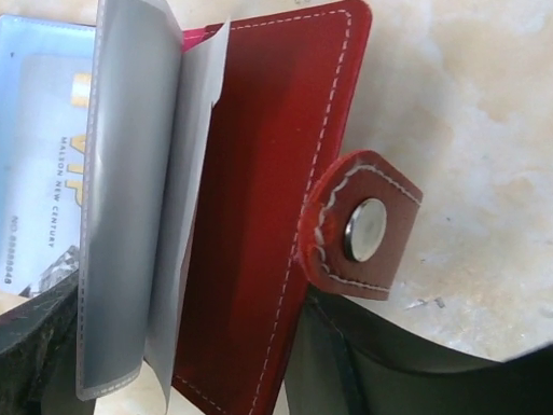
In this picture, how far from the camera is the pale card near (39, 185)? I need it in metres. ~0.152 m
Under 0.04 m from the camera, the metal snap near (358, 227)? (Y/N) N
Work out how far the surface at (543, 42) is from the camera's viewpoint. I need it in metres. ~0.142 m
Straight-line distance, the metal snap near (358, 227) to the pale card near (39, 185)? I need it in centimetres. ~11.2 cm
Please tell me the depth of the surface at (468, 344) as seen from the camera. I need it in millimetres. ~149 mm
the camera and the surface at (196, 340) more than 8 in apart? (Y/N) N
